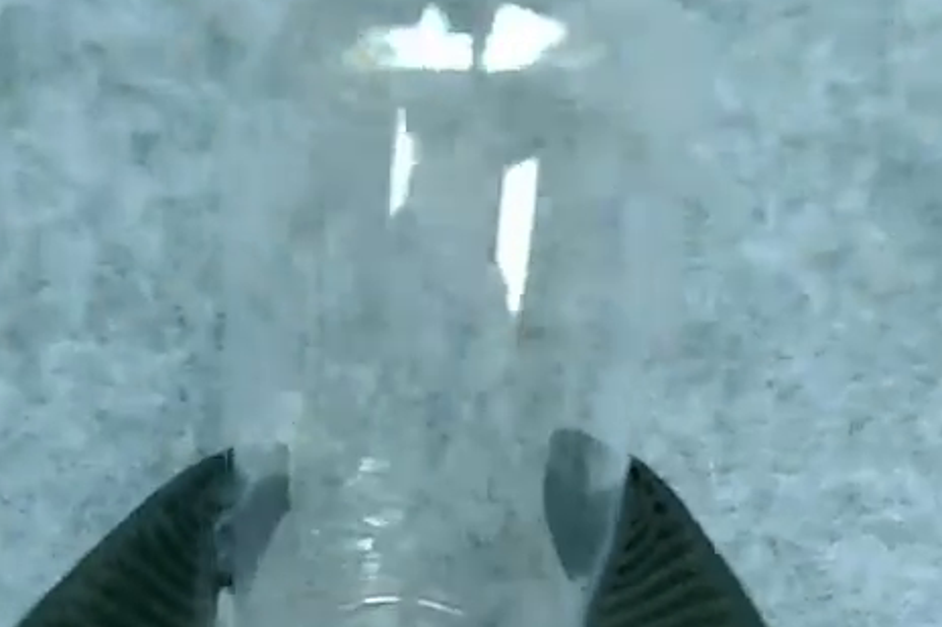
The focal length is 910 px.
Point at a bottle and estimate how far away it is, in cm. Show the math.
Position in the image: (474, 96)
Opposite edges: (226, 294), (677, 294)
Size in the image = 677 - 226 = 451 px
Physical size ≈ 5.5 cm
Distance from the camera = focal length * physical size / size in the image = 910 * 5.5 / 451 = 11.1 cm
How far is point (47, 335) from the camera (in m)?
0.116
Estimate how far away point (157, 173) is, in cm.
10.7
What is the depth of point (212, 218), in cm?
10.9
